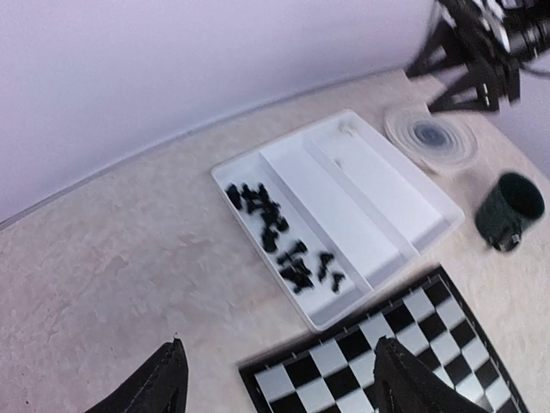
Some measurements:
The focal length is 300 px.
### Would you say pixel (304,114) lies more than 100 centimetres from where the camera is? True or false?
false

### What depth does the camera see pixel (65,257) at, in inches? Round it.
16 inches

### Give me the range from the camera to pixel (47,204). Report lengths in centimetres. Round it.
46 centimetres

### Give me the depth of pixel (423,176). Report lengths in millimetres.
420 millimetres

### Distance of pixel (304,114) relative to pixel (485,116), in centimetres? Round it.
42 centimetres

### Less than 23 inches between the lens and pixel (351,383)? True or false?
true

